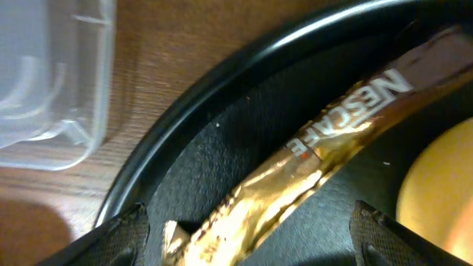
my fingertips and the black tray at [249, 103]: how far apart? The black tray is 0.054 metres away.
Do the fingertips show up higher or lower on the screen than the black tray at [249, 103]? In the 2D image, the fingertips appear lower than the black tray at [249, 103].
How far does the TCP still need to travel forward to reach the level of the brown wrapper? Estimated 0.022 metres.
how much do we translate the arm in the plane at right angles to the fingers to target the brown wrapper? Needs 0.073 metres right and 0.053 metres up to point at the brown wrapper.
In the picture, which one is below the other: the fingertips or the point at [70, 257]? The point at [70, 257] appears below the fingertips in the picture.
